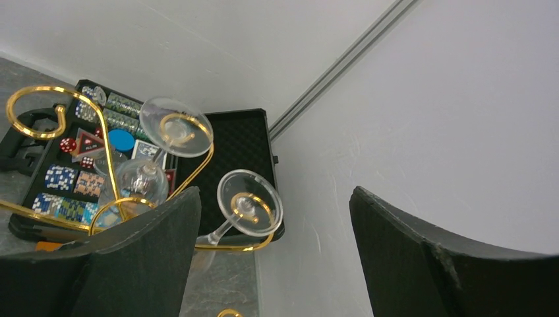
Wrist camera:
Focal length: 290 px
range the surface at [237, 234] to the surface at [156, 242]: 17 in
the surface at [459, 196] distance from viewpoint: 16 in
range to the surface at [375, 296]: 4 in
camera-to-surface at [213, 41] distance: 24 in
estimated depth of the surface at [346, 145]: 24 in
proximity winner the surface at [156, 242] vs the surface at [237, 234]: The surface at [156, 242]
